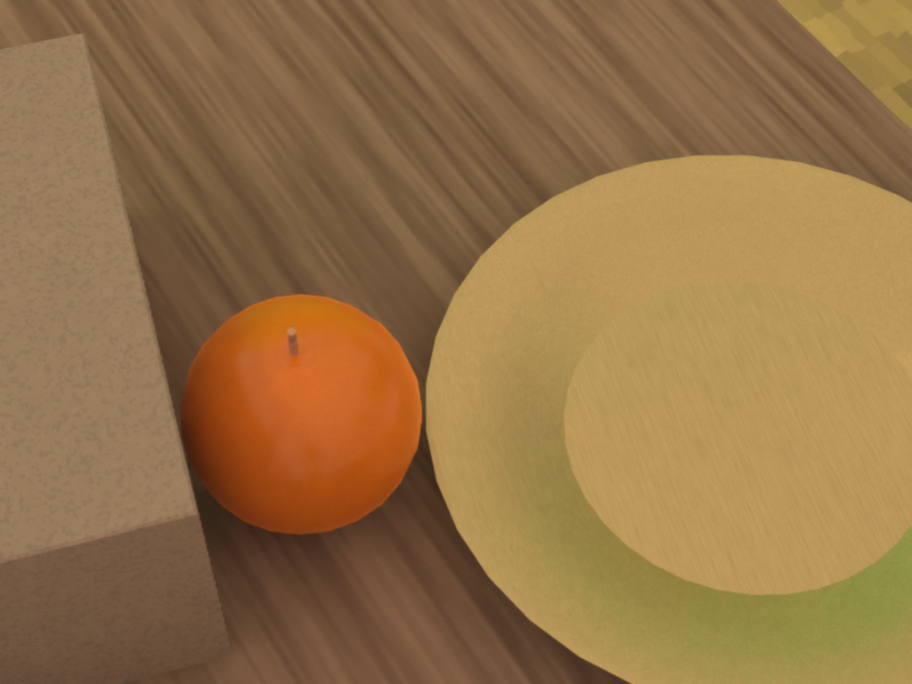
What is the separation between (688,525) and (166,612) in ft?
0.517

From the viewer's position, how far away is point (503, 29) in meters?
0.629

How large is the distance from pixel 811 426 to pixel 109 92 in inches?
10.83

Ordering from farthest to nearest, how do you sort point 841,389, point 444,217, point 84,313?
point 444,217
point 841,389
point 84,313

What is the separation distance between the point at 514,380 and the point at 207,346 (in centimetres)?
10.0

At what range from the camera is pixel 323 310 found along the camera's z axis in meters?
0.482

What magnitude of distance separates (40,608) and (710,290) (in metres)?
0.242

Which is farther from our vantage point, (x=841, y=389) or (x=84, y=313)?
(x=841, y=389)

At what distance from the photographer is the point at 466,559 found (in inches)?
19.90

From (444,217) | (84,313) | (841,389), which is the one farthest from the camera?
(444,217)

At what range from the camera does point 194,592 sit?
1.476 ft

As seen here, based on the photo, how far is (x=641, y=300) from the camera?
55.5 centimetres

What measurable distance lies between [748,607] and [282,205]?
0.690 feet

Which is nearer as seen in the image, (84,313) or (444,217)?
(84,313)

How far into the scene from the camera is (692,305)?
0.554 m

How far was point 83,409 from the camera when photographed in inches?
17.07

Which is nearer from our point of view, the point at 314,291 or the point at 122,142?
the point at 314,291

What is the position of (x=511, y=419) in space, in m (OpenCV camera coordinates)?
(0.017, 0.024, 0.521)

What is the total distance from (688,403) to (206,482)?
0.154m

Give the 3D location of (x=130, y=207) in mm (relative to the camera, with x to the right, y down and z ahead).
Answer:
(-111, -46, 580)

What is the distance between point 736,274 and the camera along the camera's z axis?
1.837ft

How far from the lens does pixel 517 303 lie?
0.543 metres

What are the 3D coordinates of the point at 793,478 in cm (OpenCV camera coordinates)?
(10.3, 4.2, 51.7)
